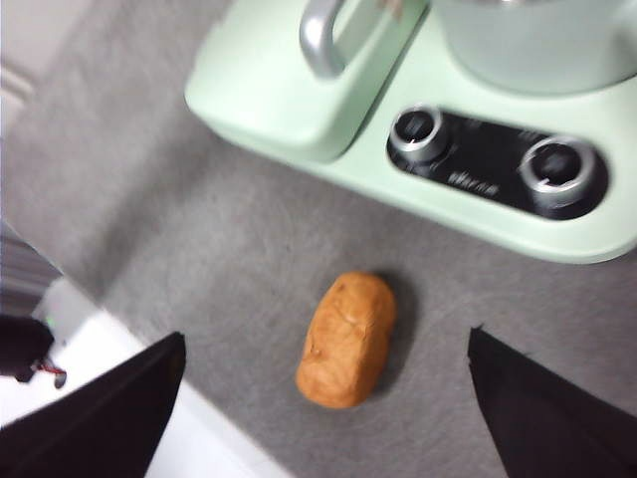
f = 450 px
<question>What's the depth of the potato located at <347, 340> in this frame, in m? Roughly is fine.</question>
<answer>0.29 metres</answer>
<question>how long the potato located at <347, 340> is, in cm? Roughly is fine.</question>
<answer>9 centimetres</answer>
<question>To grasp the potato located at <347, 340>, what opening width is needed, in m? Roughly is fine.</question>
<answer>0.06 metres</answer>
